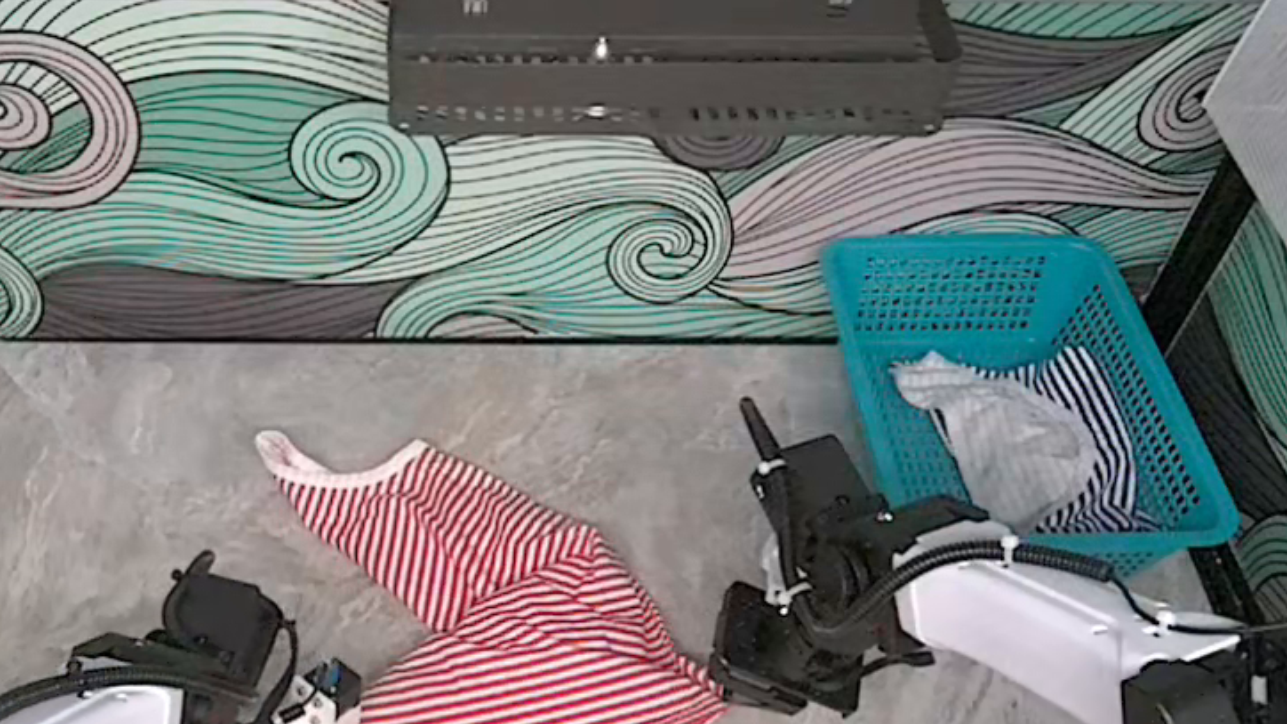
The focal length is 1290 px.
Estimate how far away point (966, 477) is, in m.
1.12
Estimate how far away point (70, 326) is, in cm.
127.0
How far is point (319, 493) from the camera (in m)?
1.10
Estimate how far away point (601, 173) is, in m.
1.14
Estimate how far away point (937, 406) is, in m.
1.16
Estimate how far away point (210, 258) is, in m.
1.22
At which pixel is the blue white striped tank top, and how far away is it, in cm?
(1110, 504), 104.6 cm
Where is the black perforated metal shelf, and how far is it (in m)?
(843, 47), 0.970 m
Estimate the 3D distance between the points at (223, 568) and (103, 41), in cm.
43.7
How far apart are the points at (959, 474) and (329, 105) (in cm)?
62.6
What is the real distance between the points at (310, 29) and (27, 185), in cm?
31.0
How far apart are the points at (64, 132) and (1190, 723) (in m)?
0.94
